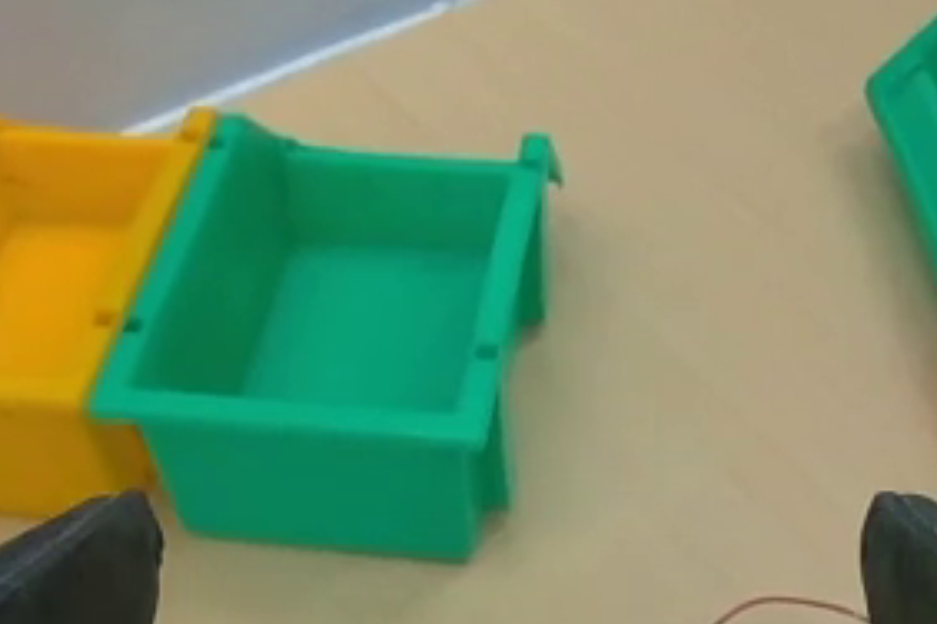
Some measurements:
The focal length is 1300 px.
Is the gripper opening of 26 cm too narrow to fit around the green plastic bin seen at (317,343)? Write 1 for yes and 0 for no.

0

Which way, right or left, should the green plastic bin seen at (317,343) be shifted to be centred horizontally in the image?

Right.

